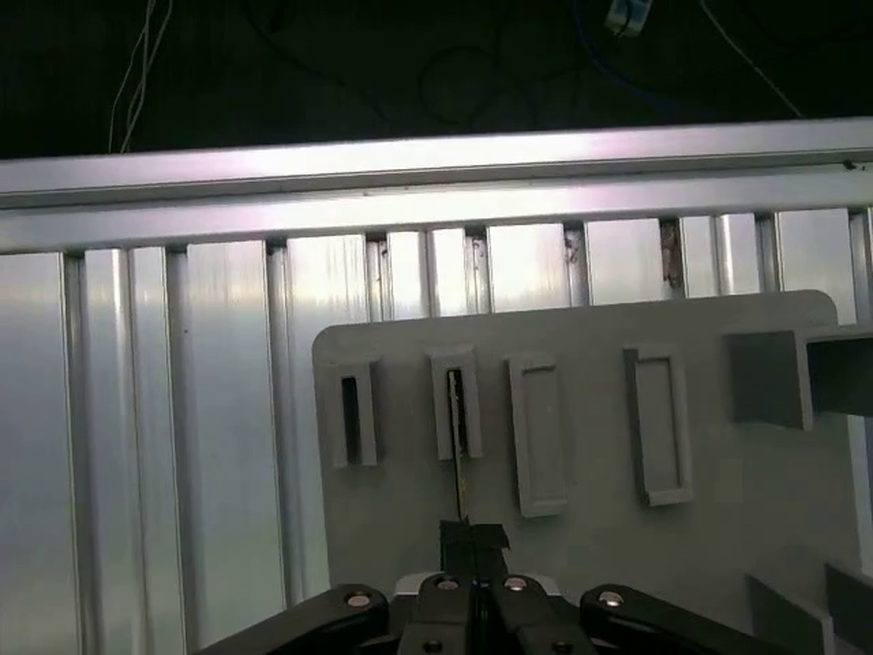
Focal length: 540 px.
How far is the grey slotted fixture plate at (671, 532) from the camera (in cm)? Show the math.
Real size ≈ 20.6 cm
Opposite edges: (325, 492), (848, 454)
Size in the image = sqrt((848 - 325)^2 + (492 - 454)^2) = 524 px
Distance = focal length * real size / size in the image = 540 * 20.6 / 524 = 21.2 cm
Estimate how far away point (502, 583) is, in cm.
11.5
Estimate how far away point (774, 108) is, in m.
1.072
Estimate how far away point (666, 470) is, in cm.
19.9
